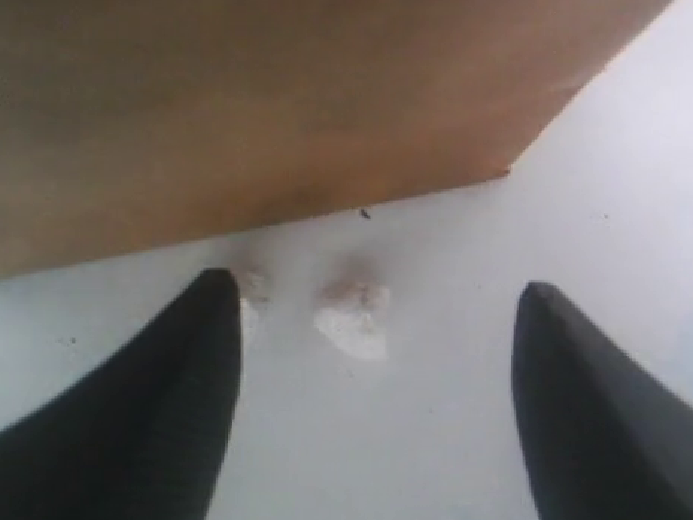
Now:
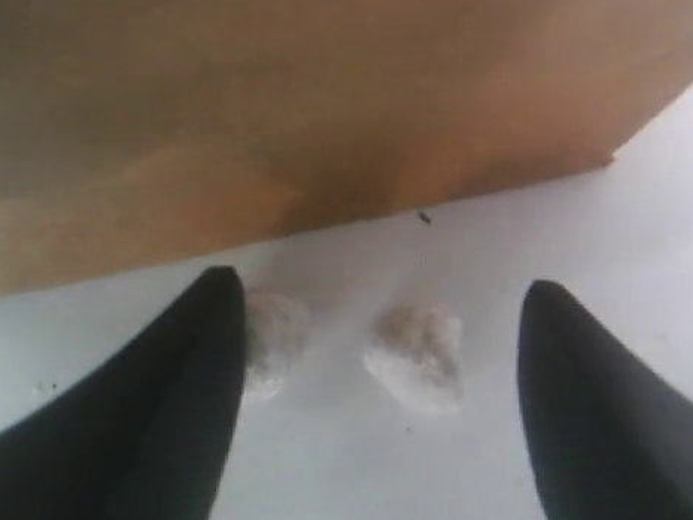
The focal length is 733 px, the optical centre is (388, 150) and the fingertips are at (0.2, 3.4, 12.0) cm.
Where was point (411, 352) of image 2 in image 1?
[351, 313]
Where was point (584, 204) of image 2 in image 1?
[487, 204]
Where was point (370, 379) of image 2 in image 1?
[319, 333]
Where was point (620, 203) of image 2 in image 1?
[514, 204]
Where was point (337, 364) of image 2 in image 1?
[294, 322]
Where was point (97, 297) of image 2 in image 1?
[110, 273]
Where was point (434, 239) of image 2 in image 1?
[371, 230]
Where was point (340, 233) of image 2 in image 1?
[298, 225]
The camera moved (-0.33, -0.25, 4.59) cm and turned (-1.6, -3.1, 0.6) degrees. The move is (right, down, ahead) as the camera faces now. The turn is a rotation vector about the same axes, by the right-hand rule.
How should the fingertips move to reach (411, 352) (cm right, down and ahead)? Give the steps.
Same point in image 1: (351, 313)
Lens distortion: small
Without the rotation = (351, 313) rotated by (1.6, 3.1, -0.6) degrees = (392, 292)
Parallax in y = 292 − 352 = -60 px
Pixels from centre = 292 − 150 = 142 px
Depth = (focal length × move down − pixels from centre × move ahead) ÷ parallax = (733 × (-0.25) − 142 × 4.59) ÷ (-60) = (-183.25 − 651.78) ÷ (-60) = -835.03 ÷ (-60) = 13.9 cm
Right of the camera = (x − centre x) × depth ÷ focal length = (411 − 388) × 13.9 ÷ 733 = 0.4 cm
Down from the camera = (y − centre y) × depth ÷ focal length = (352 − 150) × 13.9 ÷ 733 = 3.8 cm
From the fingertips = (right, down, depth) − fingertips = (0.4, 3.8, 13.9) − (0.2, 3.4, 12.0) = (0.2, 0.4, 1.9) cm
Between the fingers? no
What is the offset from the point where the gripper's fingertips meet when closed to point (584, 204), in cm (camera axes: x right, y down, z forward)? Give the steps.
Same point in image 1: (487, 204)
Lens distortion: small
Without the rotation = (487, 204) rotated by (1.6, 3.1, -0.6) degrees = (528, 183)
Parallax in x = 528 − 584 = -56 px
Pixels from centre = 528 − 388 = 140 px
Depth = (focal length × move right − pixels from centre × move ahead) ÷ parallax = (733 × (-0.33) − 140 × 4.59) ÷ (-56) = (-241.89 − 642.6) ÷ (-56) = -884.49 ÷ (-56) = 15.8 cm
Right of the camera = (x − centre x) × depth ÷ focal length = (584 − 388) × 15.8 ÷ 733 = 4.2 cm
Down from the camera = (y − centre y) × depth ÷ focal length = (204 − 150) × 15.8 ÷ 733 = 1.2 cm
From the fingertips = (right, down, depth) − fingertips = (4.2, 1.2, 15.8) − (0.2, 3.4, 12.0) = (4.0, -2.2, 3.8) cm
Between the fingers? no
